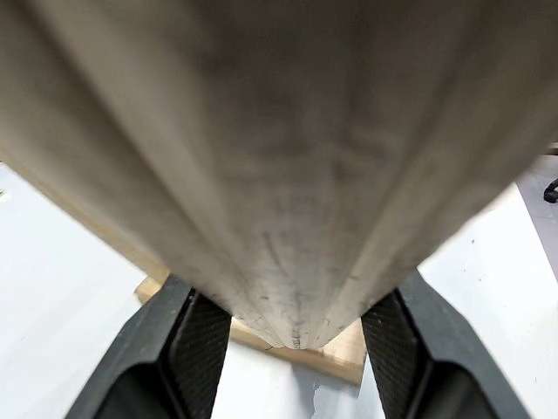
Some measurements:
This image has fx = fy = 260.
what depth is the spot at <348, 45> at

3.1 cm

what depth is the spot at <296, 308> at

7.3 cm

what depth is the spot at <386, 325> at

6.7 cm

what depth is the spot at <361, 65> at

3.2 cm

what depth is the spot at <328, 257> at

5.4 cm

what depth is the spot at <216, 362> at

7.6 cm

